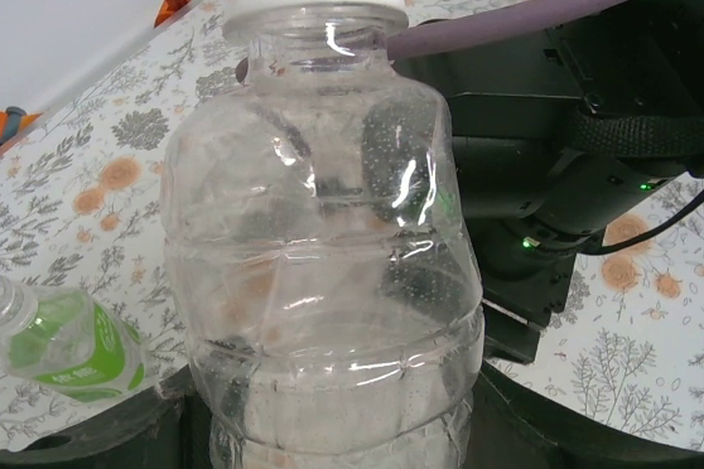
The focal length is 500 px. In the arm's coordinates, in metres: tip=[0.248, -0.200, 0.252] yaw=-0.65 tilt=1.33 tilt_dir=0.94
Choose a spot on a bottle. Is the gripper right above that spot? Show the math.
Bottle: at (56, 337)
Where the gripper would land: (345, 350)
Gap right in the image ≈ -0.190 m
Gap up in the image ≈ 0.055 m
Image right, in the arm's axes = (cos(yaw), sin(yaw)) = (cos(-0.65), sin(-0.65)) = (0.796, -0.605)
Image up, in the arm's axes = (-sin(yaw), cos(yaw)) = (0.605, 0.796)
Move = gap right * image right + gap up * image up = -0.190 * (0.796, -0.605) + 0.055 * (0.605, 0.796) = (-0.118, 0.159) m
Goal = tip + move = (0.248, -0.200) + (-0.118, 0.159) = (0.130, -0.041) m
Distance to move = sqrt((-0.118)^2 + 0.159^2) = 0.198 m
Lined up (within 0.02 m)? 0.198 >= 0.02, so no
